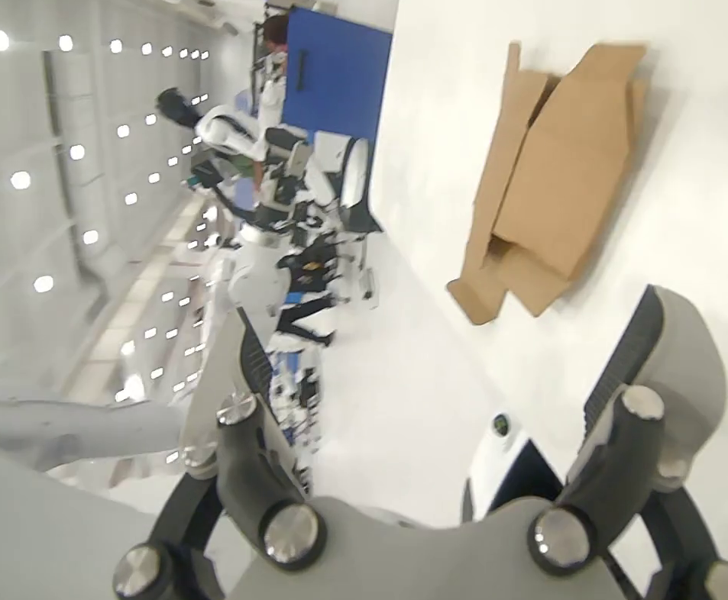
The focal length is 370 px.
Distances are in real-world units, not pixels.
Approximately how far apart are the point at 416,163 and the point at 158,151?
742.9 centimetres

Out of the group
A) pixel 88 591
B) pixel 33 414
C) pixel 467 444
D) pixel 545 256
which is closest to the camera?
pixel 545 256

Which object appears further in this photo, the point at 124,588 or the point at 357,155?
the point at 357,155

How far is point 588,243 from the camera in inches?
8.35

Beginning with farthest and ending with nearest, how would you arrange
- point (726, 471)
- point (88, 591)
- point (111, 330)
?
point (111, 330) > point (88, 591) > point (726, 471)

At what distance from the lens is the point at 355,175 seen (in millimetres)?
2644

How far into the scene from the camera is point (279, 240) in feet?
2.001

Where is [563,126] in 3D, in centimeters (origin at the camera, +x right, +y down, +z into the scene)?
(13.1, -11.4, 22.0)

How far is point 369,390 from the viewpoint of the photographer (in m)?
3.153

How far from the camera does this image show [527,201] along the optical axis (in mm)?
250

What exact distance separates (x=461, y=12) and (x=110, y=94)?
7.481 meters

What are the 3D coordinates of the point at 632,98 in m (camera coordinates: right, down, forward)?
(0.153, -0.115, 0.183)

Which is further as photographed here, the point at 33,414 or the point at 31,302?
the point at 31,302

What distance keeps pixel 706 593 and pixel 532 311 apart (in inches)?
8.41

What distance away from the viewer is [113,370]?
5907 mm

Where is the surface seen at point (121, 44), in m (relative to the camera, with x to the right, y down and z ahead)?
(-3.752, -3.950, 5.871)

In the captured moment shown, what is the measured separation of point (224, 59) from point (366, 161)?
207.19 inches

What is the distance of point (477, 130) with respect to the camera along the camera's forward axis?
362 mm

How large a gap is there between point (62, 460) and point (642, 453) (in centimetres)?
73.1

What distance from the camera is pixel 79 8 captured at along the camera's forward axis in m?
5.411

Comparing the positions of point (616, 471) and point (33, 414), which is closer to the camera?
point (616, 471)

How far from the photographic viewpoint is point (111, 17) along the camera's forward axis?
5.651 meters

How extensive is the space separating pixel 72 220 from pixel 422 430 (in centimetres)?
638.2
